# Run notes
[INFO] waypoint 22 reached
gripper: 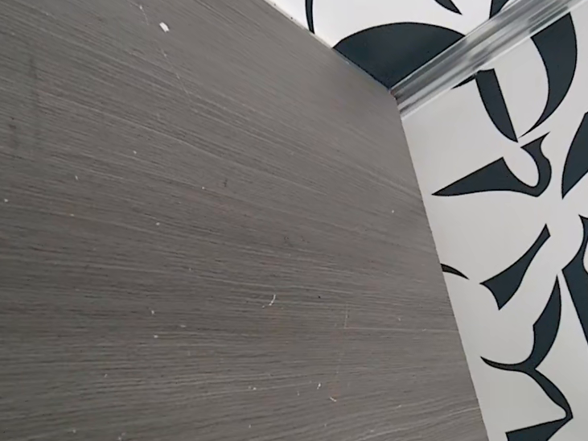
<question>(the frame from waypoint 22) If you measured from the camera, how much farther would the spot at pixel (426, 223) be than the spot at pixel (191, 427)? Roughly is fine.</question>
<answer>0.38 m.</answer>
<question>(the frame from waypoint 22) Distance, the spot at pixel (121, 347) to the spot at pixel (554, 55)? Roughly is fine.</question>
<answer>0.64 m.</answer>
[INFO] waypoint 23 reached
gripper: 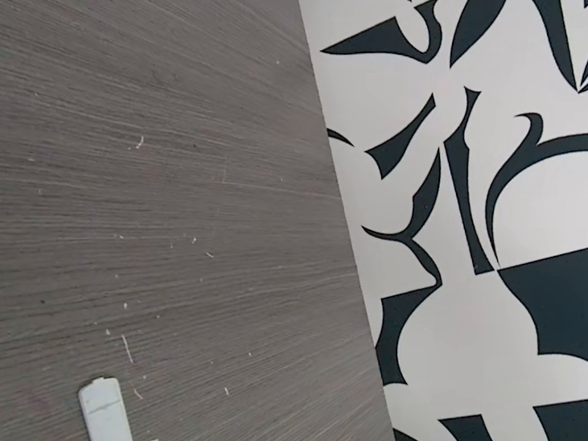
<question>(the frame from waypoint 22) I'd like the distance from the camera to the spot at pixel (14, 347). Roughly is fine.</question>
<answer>0.26 m.</answer>
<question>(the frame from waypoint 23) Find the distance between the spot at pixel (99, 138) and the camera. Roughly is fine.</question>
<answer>0.37 m.</answer>
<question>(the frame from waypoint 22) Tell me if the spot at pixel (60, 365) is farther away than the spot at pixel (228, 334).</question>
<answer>No.</answer>
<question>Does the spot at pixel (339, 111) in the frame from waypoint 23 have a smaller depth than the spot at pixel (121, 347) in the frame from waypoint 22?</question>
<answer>No.</answer>
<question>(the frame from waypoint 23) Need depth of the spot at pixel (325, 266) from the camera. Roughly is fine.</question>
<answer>0.59 m.</answer>
